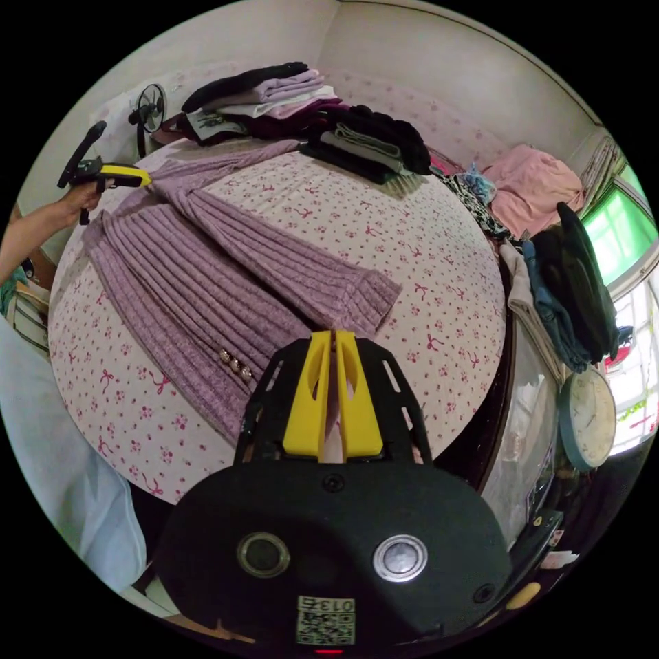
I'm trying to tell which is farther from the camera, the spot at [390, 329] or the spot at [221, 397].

The spot at [390, 329].

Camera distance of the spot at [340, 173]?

0.362 m.

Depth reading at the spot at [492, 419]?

0.221 m.

